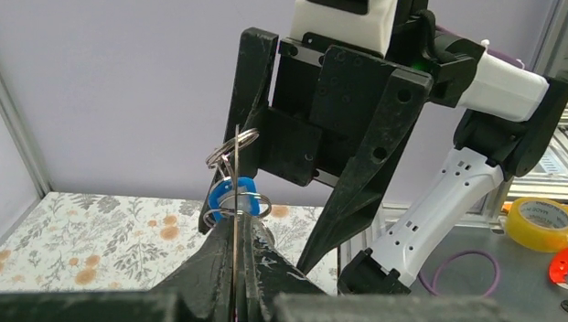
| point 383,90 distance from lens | 22.1 cm |
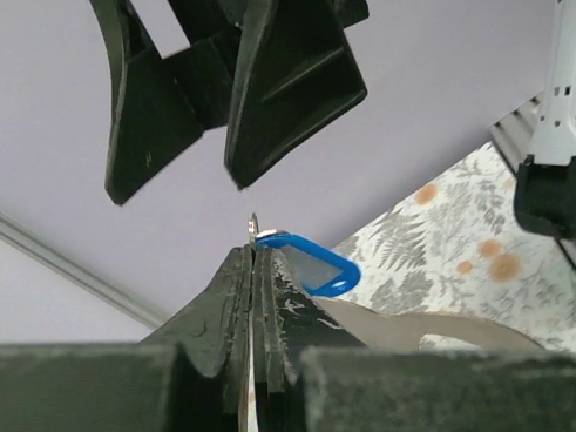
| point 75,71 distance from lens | 72.6 cm |
